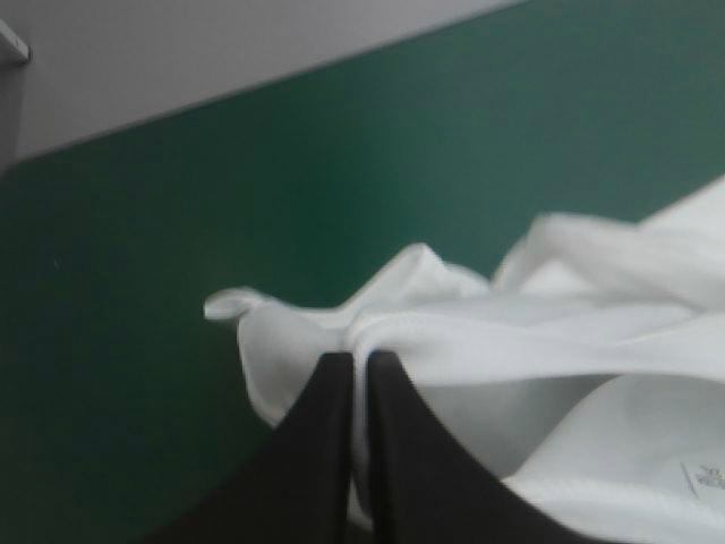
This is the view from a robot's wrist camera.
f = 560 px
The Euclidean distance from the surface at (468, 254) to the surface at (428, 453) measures 33.4 centimeters.
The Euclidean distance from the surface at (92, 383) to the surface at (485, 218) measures 32.3 centimeters.
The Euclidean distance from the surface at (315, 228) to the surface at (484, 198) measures 13.2 centimeters.
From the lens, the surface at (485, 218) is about 41.2 centimeters away.
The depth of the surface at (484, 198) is 41.9 centimeters.
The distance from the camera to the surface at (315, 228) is 44.3 centimeters.
